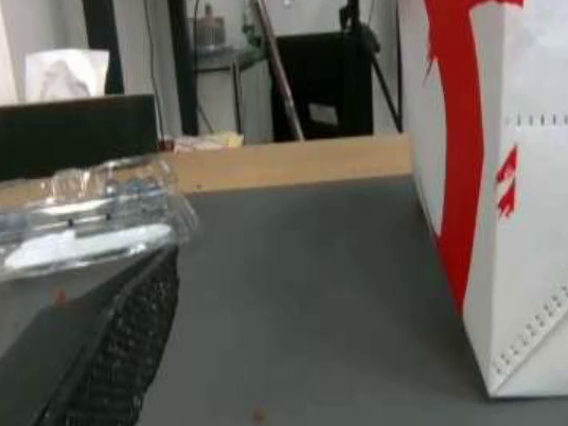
Operator: Would you say the point at [459, 80] or the point at [398, 243] is farther from the camera? Tell me briefly.
Robot: The point at [398, 243], it's more distant.
Operator: What's the length of the vector from the point at [274, 360] to the point at [459, 80]? Tell me briefly.
Robot: I'd say 5.7 in.
Operator: Find the distance between the point at [423, 294] and the point at [531, 307]. Tell me briefly.
Robot: Around 4.7 in, point to point.
Operator: distance camera the point at [198, 395]
Tell me briefly.
Robot: 10.2 in or so.
Operator: Depth to the point at [531, 307], please. Tell me briefly.
Robot: 7.9 in or so.
